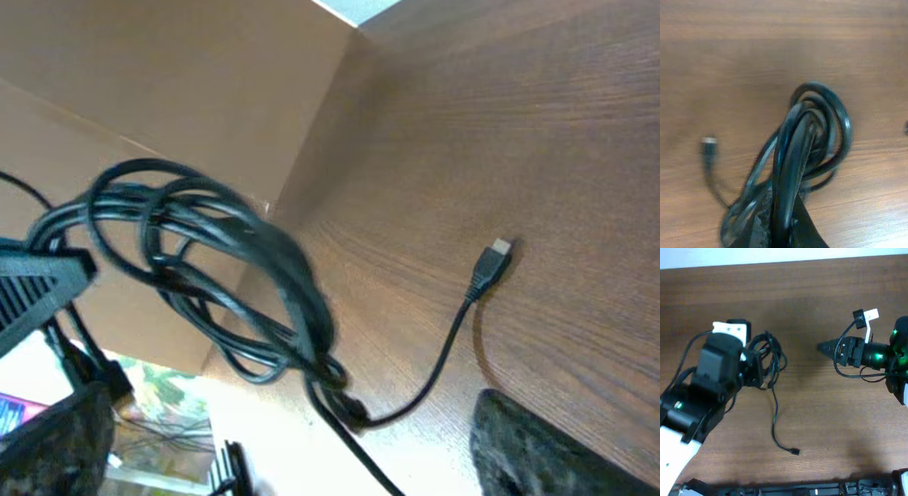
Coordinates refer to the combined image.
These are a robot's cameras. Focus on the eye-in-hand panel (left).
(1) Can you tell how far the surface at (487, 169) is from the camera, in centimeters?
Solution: 41.6
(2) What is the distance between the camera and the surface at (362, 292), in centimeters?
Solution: 52.2
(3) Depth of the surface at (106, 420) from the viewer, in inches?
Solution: 3.5
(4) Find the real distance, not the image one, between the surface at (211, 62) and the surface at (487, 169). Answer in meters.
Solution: 0.648
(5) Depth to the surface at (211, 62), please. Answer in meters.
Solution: 0.865
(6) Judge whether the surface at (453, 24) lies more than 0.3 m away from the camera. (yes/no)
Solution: yes
